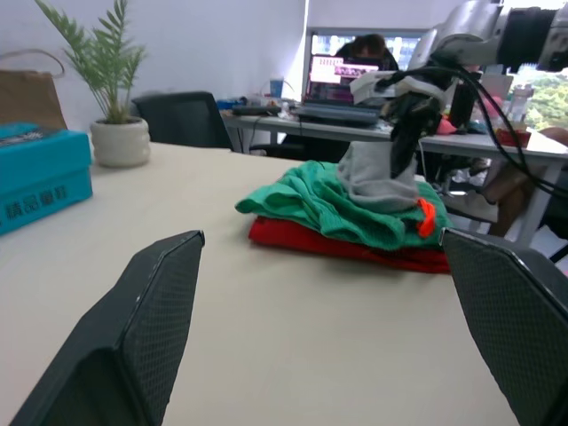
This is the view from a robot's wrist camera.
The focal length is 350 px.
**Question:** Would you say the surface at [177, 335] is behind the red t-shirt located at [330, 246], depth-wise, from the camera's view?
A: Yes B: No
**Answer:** B

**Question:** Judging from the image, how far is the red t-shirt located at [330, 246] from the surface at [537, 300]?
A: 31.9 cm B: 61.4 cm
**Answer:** A

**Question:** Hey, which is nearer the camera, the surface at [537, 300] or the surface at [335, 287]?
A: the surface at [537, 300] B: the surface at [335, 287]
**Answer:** A

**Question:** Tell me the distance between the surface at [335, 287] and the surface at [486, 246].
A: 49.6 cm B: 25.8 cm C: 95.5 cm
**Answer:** B

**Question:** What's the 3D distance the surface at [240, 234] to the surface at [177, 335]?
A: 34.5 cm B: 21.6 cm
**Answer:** A

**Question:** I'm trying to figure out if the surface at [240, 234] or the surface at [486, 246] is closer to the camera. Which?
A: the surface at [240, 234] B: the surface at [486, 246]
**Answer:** B

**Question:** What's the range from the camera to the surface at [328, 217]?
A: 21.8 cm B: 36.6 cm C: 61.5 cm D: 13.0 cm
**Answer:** B

